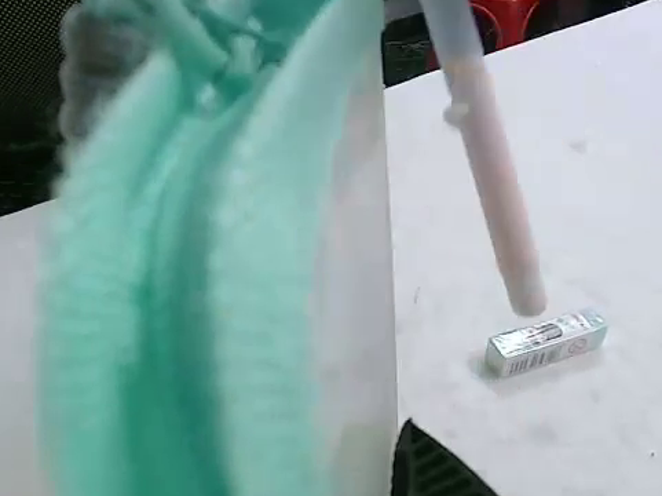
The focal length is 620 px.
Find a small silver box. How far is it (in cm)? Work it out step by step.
Location: (545, 343)
Edges: (485, 360), (607, 326)
Span in the image = √((607 - 485)² + (360 - 326)²) = 127 px
Actual span ≈ 6.2 cm
Depth = focal length × actual span / span in the image = 620 × 6.2 / 127 = 30.3 cm
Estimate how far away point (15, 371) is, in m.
0.342
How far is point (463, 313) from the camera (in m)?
0.345
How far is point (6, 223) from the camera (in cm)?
43.8
